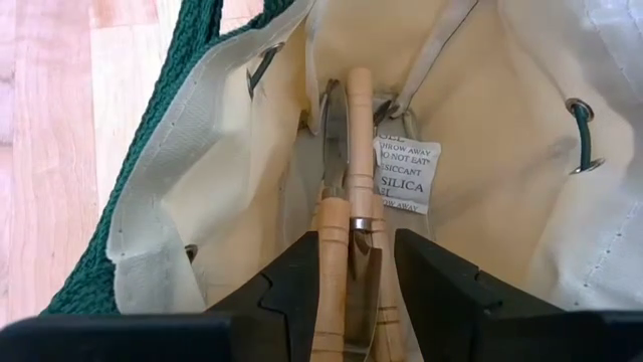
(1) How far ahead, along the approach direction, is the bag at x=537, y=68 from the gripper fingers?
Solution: 0.044 m
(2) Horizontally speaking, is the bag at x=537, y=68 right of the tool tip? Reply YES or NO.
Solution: YES
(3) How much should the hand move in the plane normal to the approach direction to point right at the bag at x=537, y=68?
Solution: right 0.077 m, up 0.055 m
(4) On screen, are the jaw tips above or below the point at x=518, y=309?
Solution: above
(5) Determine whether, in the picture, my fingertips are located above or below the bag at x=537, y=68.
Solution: below
